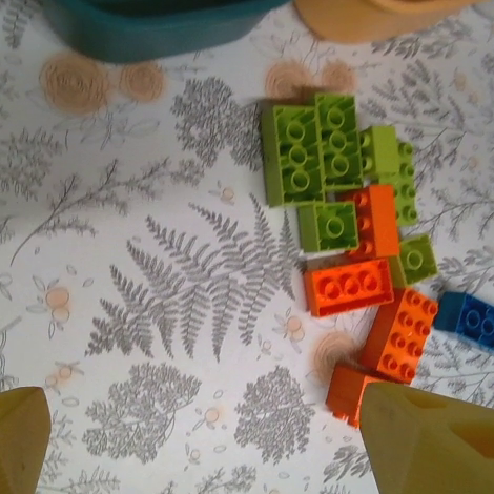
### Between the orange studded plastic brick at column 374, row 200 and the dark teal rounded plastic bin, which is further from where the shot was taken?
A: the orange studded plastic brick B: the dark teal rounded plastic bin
A

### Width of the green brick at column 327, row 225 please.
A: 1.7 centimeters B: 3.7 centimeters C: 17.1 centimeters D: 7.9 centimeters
B

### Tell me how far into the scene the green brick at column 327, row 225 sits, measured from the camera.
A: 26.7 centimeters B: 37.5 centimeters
A

